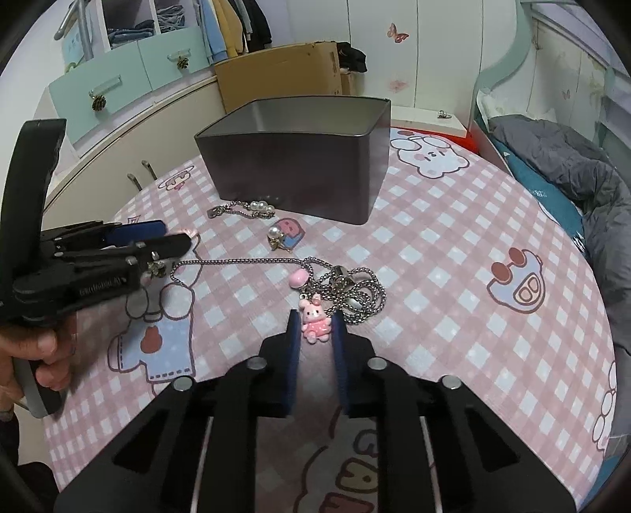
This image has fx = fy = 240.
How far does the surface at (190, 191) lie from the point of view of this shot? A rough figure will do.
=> 24 centimeters
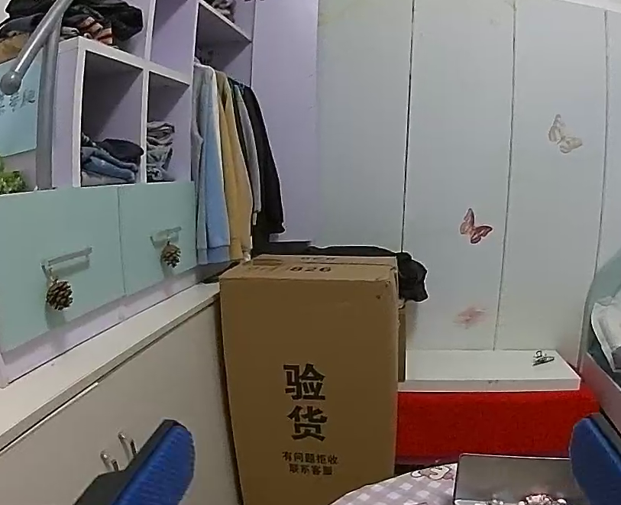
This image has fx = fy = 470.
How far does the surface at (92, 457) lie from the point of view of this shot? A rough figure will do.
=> 67 centimeters
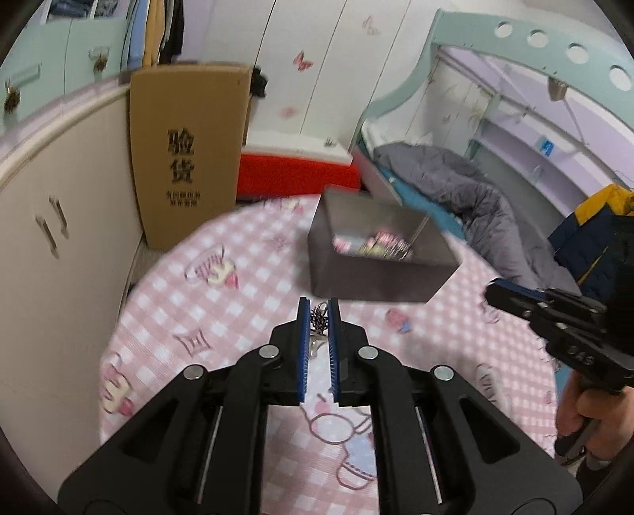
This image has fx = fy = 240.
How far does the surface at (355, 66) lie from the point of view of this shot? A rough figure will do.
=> 124 centimeters
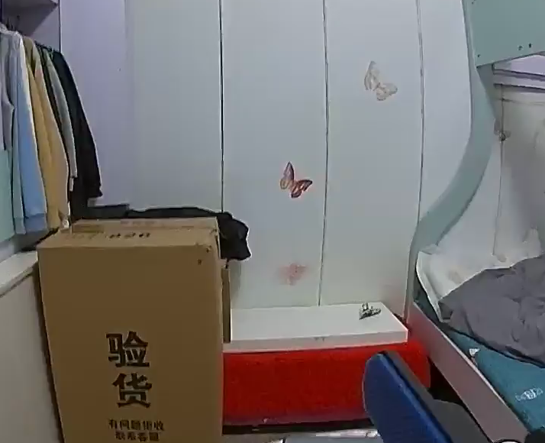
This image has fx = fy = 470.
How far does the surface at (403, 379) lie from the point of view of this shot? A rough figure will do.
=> 10 centimeters
